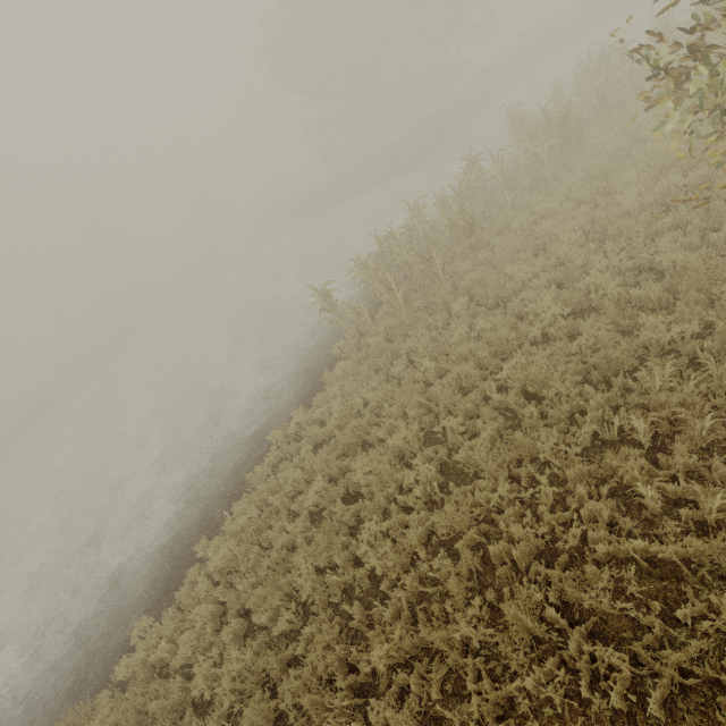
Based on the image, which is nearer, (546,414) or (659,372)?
(659,372)

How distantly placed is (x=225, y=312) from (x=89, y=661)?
65.2 ft

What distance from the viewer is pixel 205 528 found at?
29.4ft

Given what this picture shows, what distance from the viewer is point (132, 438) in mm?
17094

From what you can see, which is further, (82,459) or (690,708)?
(82,459)

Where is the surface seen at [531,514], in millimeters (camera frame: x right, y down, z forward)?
(2395, 2153, 5160)

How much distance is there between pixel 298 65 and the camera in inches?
1131

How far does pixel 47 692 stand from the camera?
7.96 metres

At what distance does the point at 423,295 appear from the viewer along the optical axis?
1083 centimetres

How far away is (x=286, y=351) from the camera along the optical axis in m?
14.2

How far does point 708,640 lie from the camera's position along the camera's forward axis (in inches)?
138

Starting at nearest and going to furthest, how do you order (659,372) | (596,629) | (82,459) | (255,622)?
(596,629), (659,372), (255,622), (82,459)

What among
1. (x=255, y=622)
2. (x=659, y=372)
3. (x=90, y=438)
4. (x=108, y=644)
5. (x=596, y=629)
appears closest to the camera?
(x=596, y=629)

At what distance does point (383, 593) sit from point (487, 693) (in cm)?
181

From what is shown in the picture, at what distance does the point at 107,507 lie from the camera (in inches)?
520

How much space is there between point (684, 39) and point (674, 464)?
1667 cm

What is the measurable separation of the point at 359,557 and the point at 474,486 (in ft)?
7.54

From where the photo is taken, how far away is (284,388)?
1202 cm

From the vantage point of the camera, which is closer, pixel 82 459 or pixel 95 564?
pixel 95 564

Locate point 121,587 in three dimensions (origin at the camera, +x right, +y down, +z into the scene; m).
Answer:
(-6.10, 5.67, 9.19)

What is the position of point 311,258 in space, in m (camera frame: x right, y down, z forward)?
(-3.17, -6.45, 22.31)
